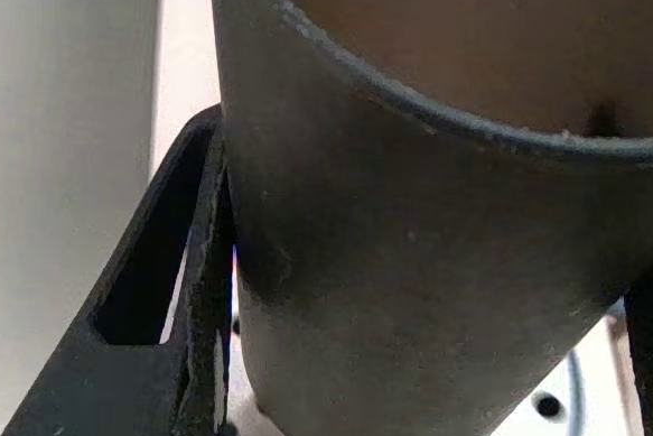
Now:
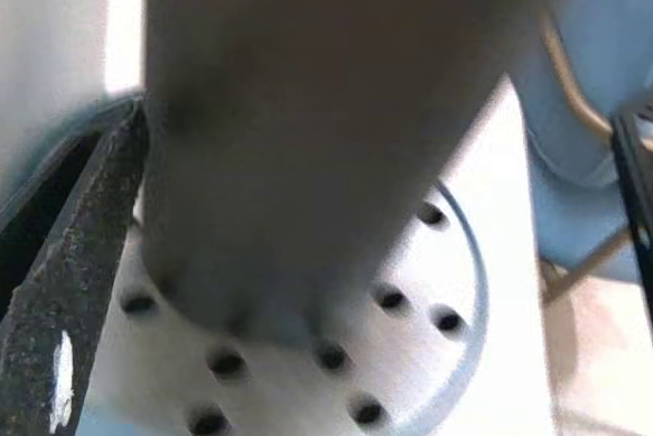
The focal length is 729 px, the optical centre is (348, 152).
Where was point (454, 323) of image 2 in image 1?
[555, 407]
